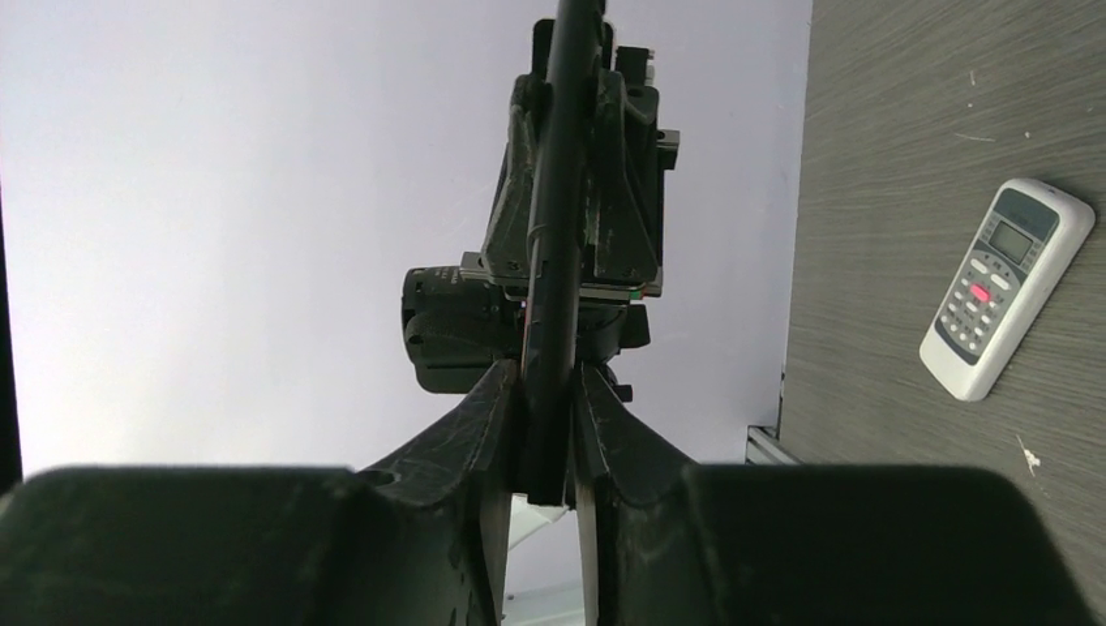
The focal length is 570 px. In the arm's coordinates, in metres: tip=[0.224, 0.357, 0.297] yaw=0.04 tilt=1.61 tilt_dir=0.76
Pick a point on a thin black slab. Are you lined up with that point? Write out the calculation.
Thin black slab: pixel (558, 261)
Where the gripper would land if lowered straight down: right of the picture
Offset right in the picture: about 0.030 m, after correcting for the viewing angle (in raw pixels, the point is left of the landing spot)
Offset up in the picture: about -0.016 m
Picture right, in the arm's axes = (cos(yaw), sin(yaw)) = (cos(0.04), sin(0.04)) = (0.999, 0.040)
Picture up, in the arm's axes = (-sin(yaw), cos(yaw)) = (-0.040, 0.999)
Move = offset right * picture right + offset up * picture up = 0.030 * (0.999, 0.040) + (-0.016) * (-0.040, 0.999) = (0.031, -0.015) m
New position = tip + move = (0.224, 0.357) + (0.031, -0.015) = (0.255, 0.342) m
Distance to move = sqrt(0.031^2 + (-0.015)^2) = 0.034 m
Lined up (within 0.02 m)? 0.034 >= 0.02, so no
